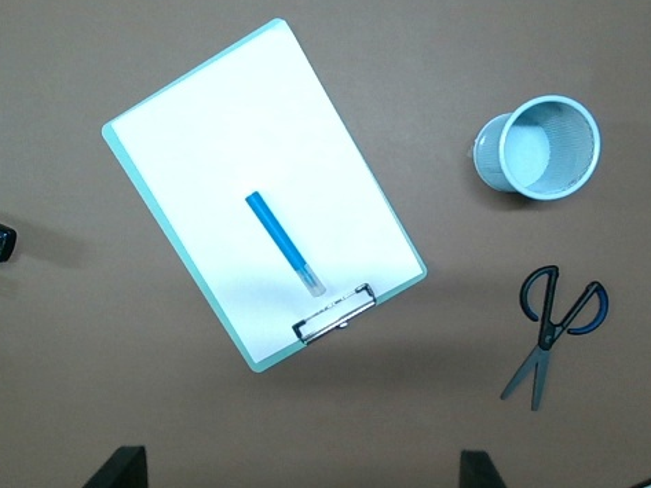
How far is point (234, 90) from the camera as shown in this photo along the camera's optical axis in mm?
561

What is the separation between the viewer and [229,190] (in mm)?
570

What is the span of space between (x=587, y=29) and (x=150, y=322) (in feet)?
1.818

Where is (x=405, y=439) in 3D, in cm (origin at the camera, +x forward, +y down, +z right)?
(59.0, 22.2, 9.1)

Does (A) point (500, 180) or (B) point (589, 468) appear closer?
(A) point (500, 180)

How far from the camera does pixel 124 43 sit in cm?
56.1

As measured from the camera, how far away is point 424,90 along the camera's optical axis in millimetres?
556

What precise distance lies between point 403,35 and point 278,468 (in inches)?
19.34

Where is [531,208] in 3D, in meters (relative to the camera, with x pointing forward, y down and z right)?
(0.563, -0.038, 0.220)

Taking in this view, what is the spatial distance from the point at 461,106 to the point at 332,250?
20.2cm

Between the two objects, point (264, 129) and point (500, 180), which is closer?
point (500, 180)

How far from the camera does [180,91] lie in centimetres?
56.3

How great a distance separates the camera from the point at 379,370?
584 mm

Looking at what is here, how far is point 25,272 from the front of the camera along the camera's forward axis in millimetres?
585

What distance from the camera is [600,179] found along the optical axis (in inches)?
21.97

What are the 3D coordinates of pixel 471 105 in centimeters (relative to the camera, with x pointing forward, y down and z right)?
(55.6, -14.4, 15.2)

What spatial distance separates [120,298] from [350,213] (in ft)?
0.876

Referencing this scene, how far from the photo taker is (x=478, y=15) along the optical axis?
21.56 inches

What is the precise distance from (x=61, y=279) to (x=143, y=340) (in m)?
0.110

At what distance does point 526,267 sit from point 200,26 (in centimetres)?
42.5

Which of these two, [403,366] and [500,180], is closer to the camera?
[500,180]
